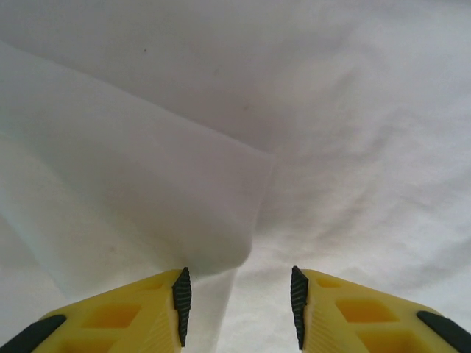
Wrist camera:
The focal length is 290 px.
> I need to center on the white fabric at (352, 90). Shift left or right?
right
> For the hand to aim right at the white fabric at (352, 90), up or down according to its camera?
up
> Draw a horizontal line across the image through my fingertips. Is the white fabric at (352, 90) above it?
yes
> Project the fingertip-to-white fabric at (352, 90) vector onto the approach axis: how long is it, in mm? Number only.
42
